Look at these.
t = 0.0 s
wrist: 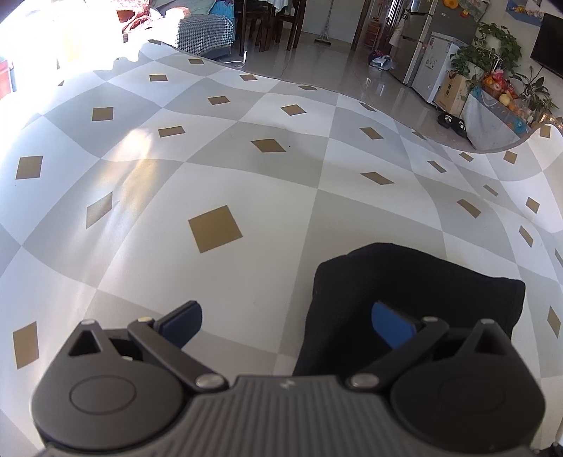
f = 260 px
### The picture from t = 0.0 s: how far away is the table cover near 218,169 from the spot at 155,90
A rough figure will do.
roughly 348 mm

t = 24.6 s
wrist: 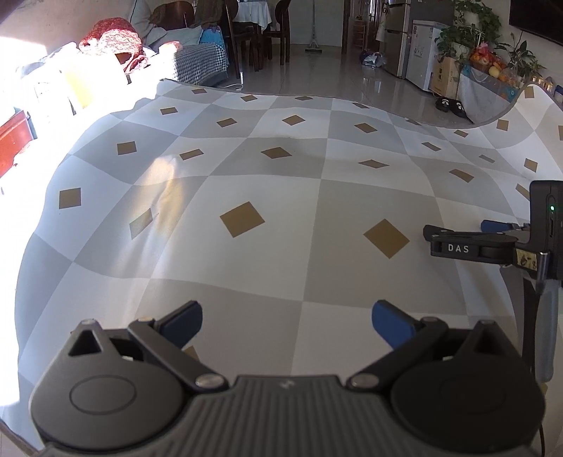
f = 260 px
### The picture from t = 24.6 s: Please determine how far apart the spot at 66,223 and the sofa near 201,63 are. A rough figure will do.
roughly 1529 mm

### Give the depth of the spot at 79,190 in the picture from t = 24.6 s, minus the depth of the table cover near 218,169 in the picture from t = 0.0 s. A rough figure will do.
50 mm

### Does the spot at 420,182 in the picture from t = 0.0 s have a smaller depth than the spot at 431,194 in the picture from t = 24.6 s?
no

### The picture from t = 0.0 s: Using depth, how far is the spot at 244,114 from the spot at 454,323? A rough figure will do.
roughly 486 mm

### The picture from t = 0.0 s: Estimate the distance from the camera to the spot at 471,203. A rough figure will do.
roughly 377 mm

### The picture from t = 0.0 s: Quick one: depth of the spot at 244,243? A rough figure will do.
roughly 234 mm

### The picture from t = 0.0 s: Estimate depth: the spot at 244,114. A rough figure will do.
roughly 469 mm

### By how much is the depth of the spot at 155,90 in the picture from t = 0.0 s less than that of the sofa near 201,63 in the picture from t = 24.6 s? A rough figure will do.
885 mm

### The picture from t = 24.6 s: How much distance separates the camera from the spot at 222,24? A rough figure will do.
roughly 1517 mm

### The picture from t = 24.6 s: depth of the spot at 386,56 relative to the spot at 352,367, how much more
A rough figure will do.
roughly 2354 mm

